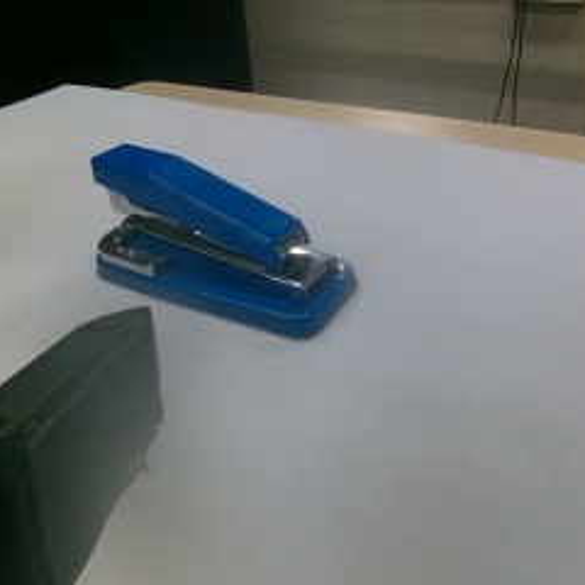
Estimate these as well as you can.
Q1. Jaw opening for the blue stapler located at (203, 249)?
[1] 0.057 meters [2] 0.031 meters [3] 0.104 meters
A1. 1

